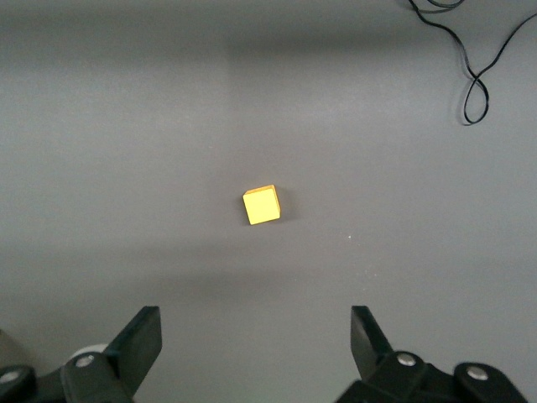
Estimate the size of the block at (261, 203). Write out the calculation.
Physical span ≈ 5.5 cm
Opposite edges: (257, 188), (266, 221)
Apparent span = √((266 - 257)² + (221 - 188)²) = 34 px
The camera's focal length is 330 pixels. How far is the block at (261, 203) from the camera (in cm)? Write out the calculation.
Distance from the camera = focal length × physical span / apparent span = 330 × 5.5 / 34 = 53.4 cm
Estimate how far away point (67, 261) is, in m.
0.607
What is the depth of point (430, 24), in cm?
51.6
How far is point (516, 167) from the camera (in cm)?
54.8
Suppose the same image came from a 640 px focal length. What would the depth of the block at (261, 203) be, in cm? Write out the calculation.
Distance from the camera = focal length × physical span / apparent span = 640 × 5.5 / 34 = 103.5 cm
